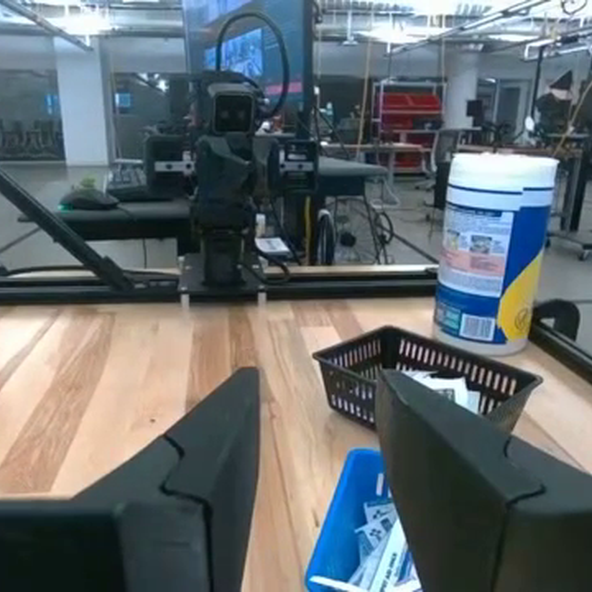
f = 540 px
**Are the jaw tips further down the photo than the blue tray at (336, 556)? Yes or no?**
No.

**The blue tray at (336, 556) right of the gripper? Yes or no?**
yes

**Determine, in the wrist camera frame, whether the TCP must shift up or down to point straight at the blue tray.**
That's a move down.

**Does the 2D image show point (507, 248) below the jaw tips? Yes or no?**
No.

